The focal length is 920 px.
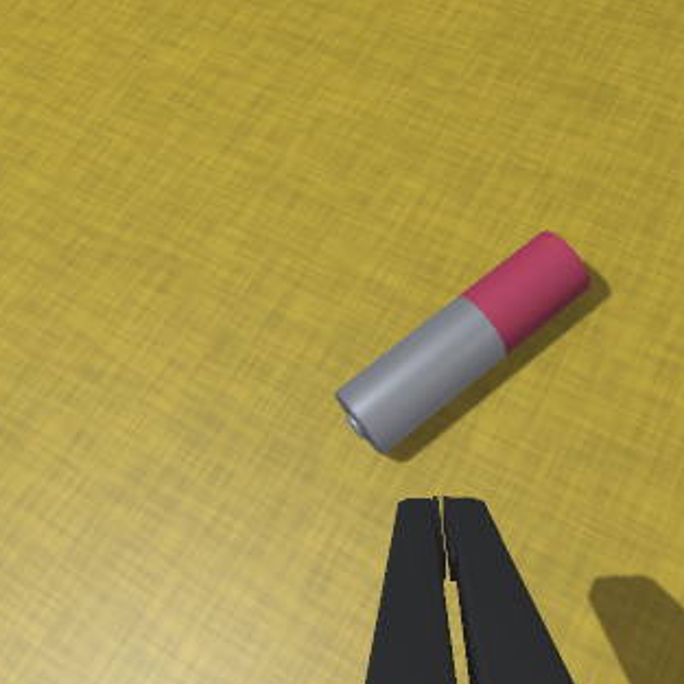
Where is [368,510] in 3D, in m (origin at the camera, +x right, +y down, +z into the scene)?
(0.006, 0.038, 0.215)

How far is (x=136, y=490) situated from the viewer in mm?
228

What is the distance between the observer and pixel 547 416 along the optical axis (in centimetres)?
21.6

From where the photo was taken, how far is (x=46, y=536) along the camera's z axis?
22.7 centimetres

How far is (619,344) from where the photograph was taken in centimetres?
22.0

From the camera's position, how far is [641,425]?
211mm

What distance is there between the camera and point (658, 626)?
193mm

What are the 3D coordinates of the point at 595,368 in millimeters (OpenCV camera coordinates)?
(61, 6, 219)

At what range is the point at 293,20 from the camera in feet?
0.942

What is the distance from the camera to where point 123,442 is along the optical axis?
0.234 metres
